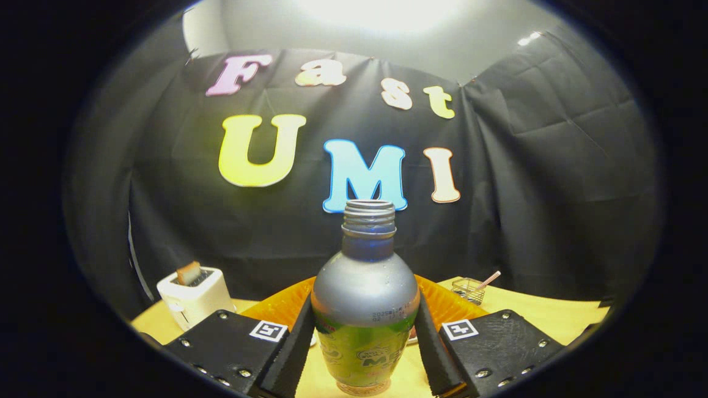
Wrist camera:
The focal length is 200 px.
Prompt: is the uncapped bottle @ <365, 313> further away than 200 mm from cam
Response: Nope.

Prompt: How far does the spot at pixel <522, 206> lie from the point of view of this shot, in mm? A rough figure will do. Just the number.
Response: 687

Prompt: Check whether the distance from the camera to the stick @ <491, 279> exceeds 700 mm.
Response: Nope.

Prompt: what depth is the spot at pixel <423, 193> at
I need it in mm. A rough figure will do. Just the number.
Response: 790

